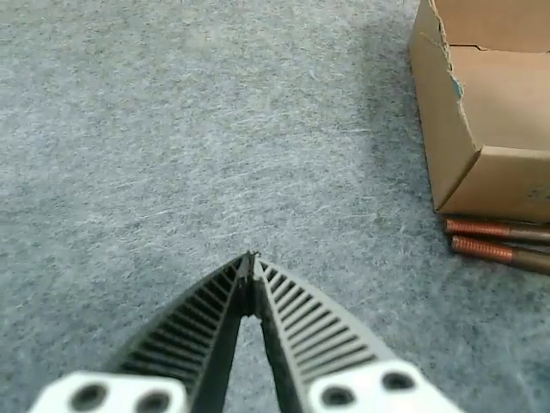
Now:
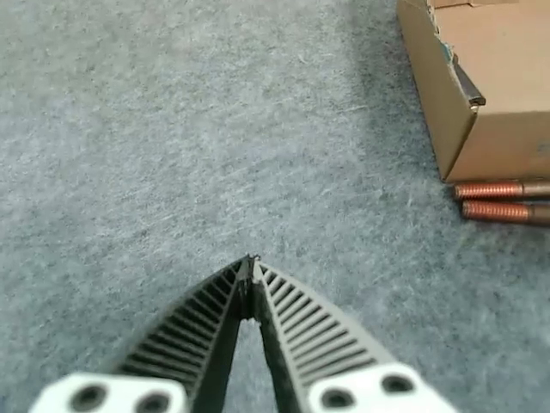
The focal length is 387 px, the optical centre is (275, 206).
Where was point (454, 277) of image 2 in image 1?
[437, 307]
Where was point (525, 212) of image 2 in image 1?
[509, 254]
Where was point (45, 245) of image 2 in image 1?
[32, 224]
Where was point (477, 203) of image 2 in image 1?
[466, 239]
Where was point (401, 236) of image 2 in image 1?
[391, 261]
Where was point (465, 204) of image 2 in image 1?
[454, 238]
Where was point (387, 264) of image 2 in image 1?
[374, 287]
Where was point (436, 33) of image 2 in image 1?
[449, 70]
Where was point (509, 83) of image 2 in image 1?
[506, 128]
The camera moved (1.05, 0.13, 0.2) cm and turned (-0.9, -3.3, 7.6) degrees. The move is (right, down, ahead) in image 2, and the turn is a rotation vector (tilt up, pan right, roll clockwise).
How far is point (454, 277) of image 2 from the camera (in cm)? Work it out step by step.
Match in image 1: (437, 307)
Lens distortion: small
Corrected for the turn = (437, 307) rotated by (0.9, 3.3, -7.6) degrees = (475, 279)
Shift in x = 475 - 454 = 21 px
Pixels from centre = 475 - 275 = 200 px
Depth = (focal length × move right - pixels from centre × move ahead) / shift = (387 × 1.05 - 200 × 0.2) / 21 = (406.35 - 40) / 21 = 366.35 / 21 = 17.4 cm
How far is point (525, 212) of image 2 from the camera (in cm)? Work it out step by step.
Match in image 1: (509, 254)
Lens distortion: small
Corrected for the turn = (509, 254) rotated by (0.9, 3.3, -7.6) degrees = (544, 216)
Shift in x = 544 - 525 = 19 px
Pixels from centre = 544 - 275 = 269 px
Depth = (focal length × move right - pixels from centre × move ahead) / shift = (387 × 1.05 - 269 × 0.2) / 19 = (406.35 - 53.8) / 19 = 352.55 / 19 = 18.6 cm
